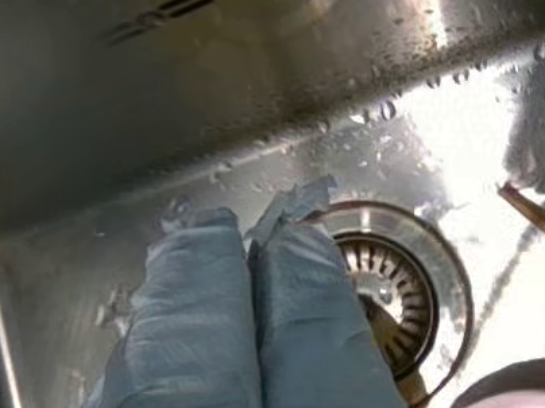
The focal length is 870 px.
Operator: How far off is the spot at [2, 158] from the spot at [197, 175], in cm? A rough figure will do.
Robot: 12 centimetres.
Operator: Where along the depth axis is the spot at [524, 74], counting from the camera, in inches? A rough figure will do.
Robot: 18 inches.
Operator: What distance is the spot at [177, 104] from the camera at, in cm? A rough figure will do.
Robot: 42 centimetres.
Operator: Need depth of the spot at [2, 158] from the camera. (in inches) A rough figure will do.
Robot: 17 inches.
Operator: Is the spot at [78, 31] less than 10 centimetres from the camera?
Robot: No.
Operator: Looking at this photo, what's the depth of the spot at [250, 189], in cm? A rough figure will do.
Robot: 49 centimetres.
